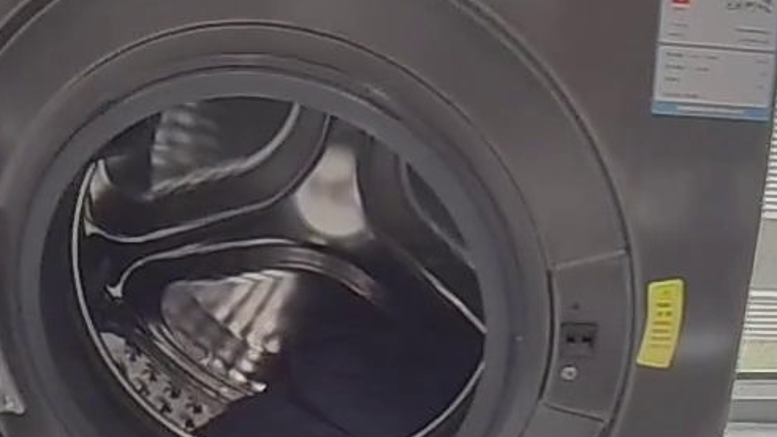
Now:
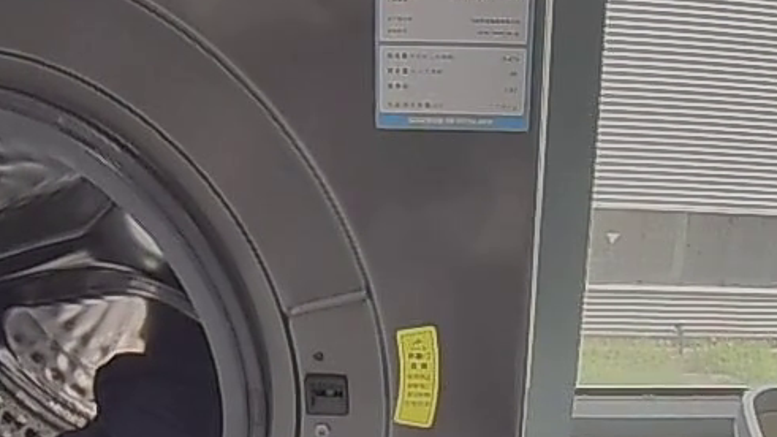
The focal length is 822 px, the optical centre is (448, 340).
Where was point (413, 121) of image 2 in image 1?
[681, 109]
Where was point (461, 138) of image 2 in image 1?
[716, 125]
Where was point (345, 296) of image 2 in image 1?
[606, 255]
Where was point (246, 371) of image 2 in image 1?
[508, 319]
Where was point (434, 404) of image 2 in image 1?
[672, 348]
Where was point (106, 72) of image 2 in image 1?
[415, 54]
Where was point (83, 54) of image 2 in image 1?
[394, 37]
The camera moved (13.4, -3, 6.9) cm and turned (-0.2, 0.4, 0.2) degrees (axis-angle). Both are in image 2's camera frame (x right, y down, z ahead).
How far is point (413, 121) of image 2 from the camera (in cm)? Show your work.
Match in image 1: (681, 109)
Lens distortion: too large to triangulate
Depth by eye ≈ 34.7 cm
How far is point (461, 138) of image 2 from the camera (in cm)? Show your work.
Match in image 1: (716, 125)
Lens distortion: too large to triangulate
Depth by eye ≈ 35.1 cm
